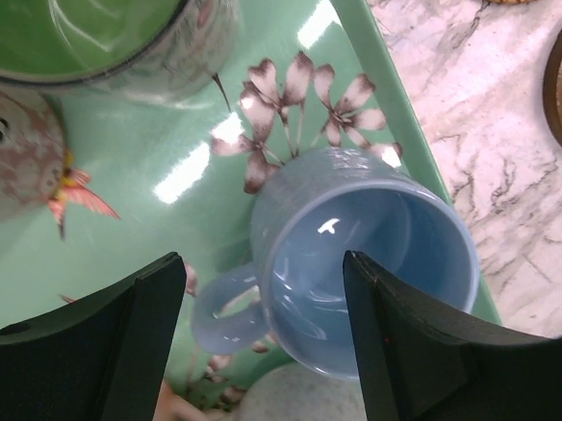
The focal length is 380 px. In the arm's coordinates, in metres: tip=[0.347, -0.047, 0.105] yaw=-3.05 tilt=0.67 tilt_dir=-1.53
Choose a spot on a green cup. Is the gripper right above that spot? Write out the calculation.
Green cup: pixel (114, 31)
Where the gripper would land: (263, 260)
Error right in the picture ≈ -0.079 m
Error up in the picture ≈ 0.105 m
Picture right, in the arm's axes = (cos(yaw), sin(yaw)) = (cos(-3.05), sin(-3.05)) = (-0.996, -0.091)
Picture up, in the arm's axes = (-sin(yaw), cos(yaw)) = (0.091, -0.996)
Move = error right × picture right + error up × picture up = -0.079 × (-0.996, -0.091) + 0.105 × (0.091, -0.996) = (0.088, -0.097) m
Target = tip + move = (0.347, -0.047) + (0.088, -0.097) = (0.435, -0.144) m
Distance to move = √(0.088² + (-0.097)²) = 0.131 m
Lined up (within 0.02 m)? 0.131 ≥ 0.02, so no
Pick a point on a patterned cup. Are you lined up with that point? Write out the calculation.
Patterned cup: pixel (15, 132)
Where the gripper would land: (263, 260)
Error right in the picture ≈ -0.112 m
Error up in the picture ≈ 0.050 m
Picture right, in the arm's axes = (cos(yaw), sin(yaw)) = (cos(-3.05), sin(-3.05)) = (-0.996, -0.091)
Picture up, in the arm's axes = (-sin(yaw), cos(yaw)) = (0.091, -0.996)
Move = error right × picture right + error up × picture up = -0.112 × (-0.996, -0.091) + 0.050 × (0.091, -0.996) = (0.116, -0.040) m
Target = tip + move = (0.347, -0.047) + (0.116, -0.040) = (0.463, -0.087) m
Distance to move = √(0.116² + (-0.040)²) = 0.123 m
Lined up (within 0.02 m)? 0.123 ≥ 0.02, so no
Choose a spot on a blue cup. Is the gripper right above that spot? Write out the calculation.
Blue cup: pixel (370, 201)
Where the gripper would land: (263, 260)
Error right in the picture ≈ 0.062 m
Error up in the picture ≈ 0.010 m
Picture right, in the arm's axes = (cos(yaw), sin(yaw)) = (cos(-3.05), sin(-3.05)) = (-0.996, -0.091)
Picture up, in the arm's axes = (-sin(yaw), cos(yaw)) = (0.091, -0.996)
Move = error right × picture right + error up × picture up = 0.062 × (-0.996, -0.091) + 0.010 × (0.091, -0.996) = (-0.061, -0.016) m
Target = tip + move = (0.347, -0.047) + (-0.061, -0.016) = (0.286, -0.063) m
Distance to move = √((-0.061)² + (-0.016)²) = 0.063 m
Lined up (within 0.02 m)? 0.063 ≥ 0.02, so no
